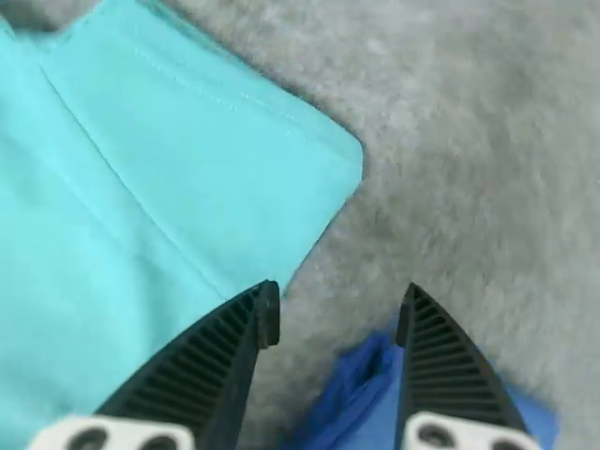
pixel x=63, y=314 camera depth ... 0.189 m.
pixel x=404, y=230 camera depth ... 0.213 m.
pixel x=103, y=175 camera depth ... 0.179 m.
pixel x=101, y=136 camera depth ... 0.176 m.
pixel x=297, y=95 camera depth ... 0.189 m.
